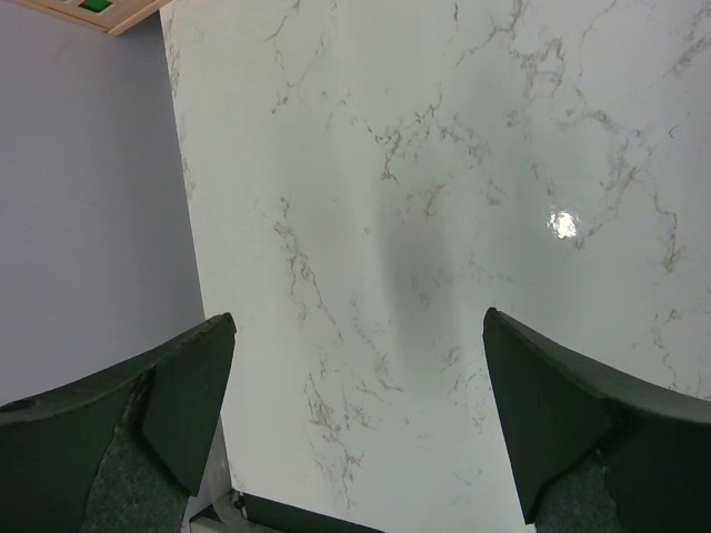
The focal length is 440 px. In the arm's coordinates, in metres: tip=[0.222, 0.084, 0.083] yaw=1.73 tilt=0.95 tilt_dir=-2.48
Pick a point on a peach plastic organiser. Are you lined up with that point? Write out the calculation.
Peach plastic organiser: at (112, 17)
Where the gripper would land, going straight down: (443, 295)
Error right in the image ≈ -0.244 m
Error up in the image ≈ 0.184 m
Image right, in the arm's axes = (cos(yaw), sin(yaw)) = (cos(1.73), sin(1.73)) = (-0.159, 0.987)
Image up, in the arm's axes = (-sin(yaw), cos(yaw)) = (-0.987, -0.159)
Move = error right * image right + error up * image up = -0.244 * (-0.159, 0.987) + 0.184 * (-0.987, -0.159) = (-0.143, -0.270) m
Goal = tip + move = (0.222, 0.084) + (-0.143, -0.270) = (0.079, -0.186) m
Length of the move = sqrt((-0.143)^2 + (-0.270)^2) = 0.306 m
Lined up (within 0.02 m)? 0.306 >= 0.02, so no
